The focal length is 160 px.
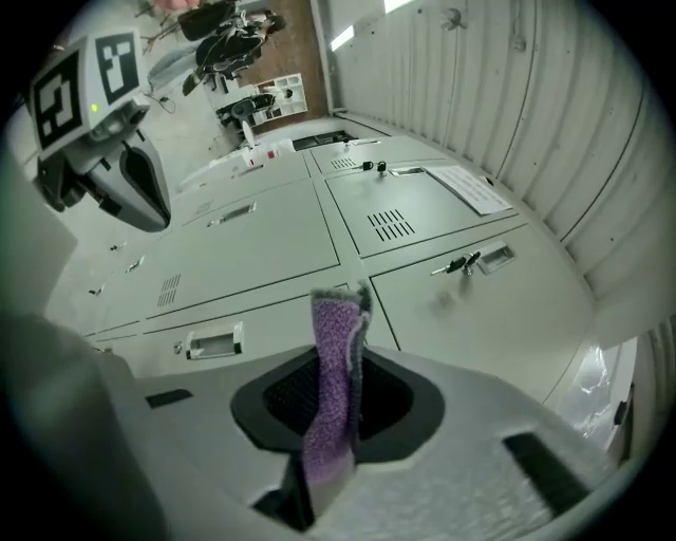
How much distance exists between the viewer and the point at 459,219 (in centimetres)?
25.3

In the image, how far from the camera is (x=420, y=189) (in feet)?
1.022

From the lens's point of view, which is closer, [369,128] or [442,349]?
[442,349]

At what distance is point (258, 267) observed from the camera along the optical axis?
234 mm

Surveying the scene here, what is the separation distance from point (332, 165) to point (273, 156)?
4.611 ft

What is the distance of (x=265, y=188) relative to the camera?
0.381m

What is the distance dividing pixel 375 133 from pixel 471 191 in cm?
278.5

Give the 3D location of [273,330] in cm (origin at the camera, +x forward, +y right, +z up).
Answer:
(17.9, -8.1, -7.8)

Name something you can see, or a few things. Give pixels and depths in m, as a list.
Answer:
- cloth [337,370]: 0.080 m

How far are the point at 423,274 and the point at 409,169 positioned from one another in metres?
0.330

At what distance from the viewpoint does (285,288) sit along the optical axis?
208 millimetres

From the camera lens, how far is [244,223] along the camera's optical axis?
0.995 feet

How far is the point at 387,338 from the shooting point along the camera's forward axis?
163mm

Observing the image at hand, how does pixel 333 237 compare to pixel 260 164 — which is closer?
pixel 333 237

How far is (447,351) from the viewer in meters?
0.145

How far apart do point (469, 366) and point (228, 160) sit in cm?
198.4

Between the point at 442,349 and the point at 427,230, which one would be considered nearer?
the point at 442,349

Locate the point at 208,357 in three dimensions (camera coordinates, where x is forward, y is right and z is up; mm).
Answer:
(161, -176, -122)
